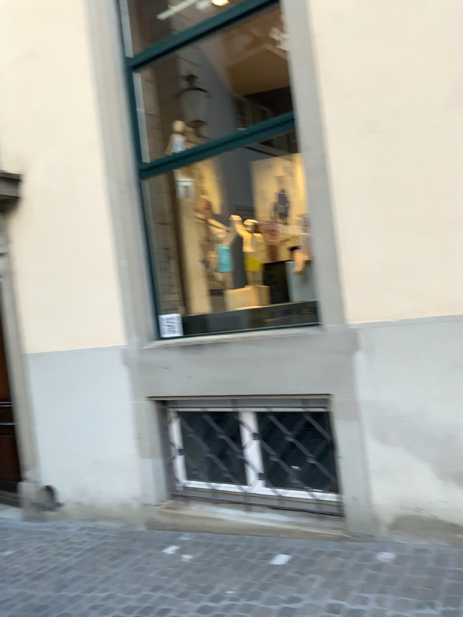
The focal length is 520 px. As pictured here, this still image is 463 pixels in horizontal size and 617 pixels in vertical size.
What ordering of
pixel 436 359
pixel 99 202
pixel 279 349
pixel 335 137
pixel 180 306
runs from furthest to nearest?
1. pixel 180 306
2. pixel 99 202
3. pixel 279 349
4. pixel 335 137
5. pixel 436 359

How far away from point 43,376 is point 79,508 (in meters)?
1.21

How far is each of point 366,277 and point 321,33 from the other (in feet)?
4.87

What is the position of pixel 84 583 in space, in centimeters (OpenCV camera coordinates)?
(-91, 176, 323)

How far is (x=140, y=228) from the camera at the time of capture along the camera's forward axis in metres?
3.99

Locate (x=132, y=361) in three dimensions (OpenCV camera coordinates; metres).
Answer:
(-0.77, 0.47, 4.05)

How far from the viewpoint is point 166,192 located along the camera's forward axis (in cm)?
457

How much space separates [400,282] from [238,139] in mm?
1571

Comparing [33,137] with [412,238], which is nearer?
[412,238]

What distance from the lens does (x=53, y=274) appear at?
4.57 m

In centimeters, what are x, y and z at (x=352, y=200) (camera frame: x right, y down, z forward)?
(71, -60, 301)

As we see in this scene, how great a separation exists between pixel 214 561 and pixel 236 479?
2.10ft

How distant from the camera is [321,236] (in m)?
3.19

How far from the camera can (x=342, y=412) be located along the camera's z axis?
3.08 meters

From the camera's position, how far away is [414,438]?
287 cm

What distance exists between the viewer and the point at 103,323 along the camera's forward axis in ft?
13.9

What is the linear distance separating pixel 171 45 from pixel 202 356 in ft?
7.83

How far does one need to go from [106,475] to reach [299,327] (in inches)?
80.1

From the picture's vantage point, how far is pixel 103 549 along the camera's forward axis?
371 cm

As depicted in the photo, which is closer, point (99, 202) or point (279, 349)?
point (279, 349)

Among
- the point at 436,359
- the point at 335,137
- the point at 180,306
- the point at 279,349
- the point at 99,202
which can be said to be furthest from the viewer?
the point at 180,306

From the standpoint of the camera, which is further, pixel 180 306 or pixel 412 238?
pixel 180 306

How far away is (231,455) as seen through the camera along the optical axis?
383cm
